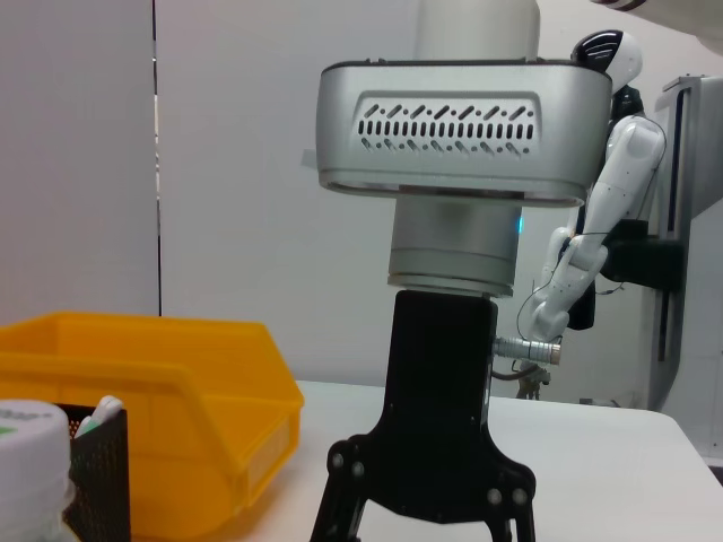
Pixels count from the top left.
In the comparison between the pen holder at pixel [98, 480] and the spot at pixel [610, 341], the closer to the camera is the pen holder at pixel [98, 480].
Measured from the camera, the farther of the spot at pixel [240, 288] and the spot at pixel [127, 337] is the spot at pixel [240, 288].
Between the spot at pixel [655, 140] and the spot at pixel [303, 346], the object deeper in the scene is the spot at pixel [655, 140].
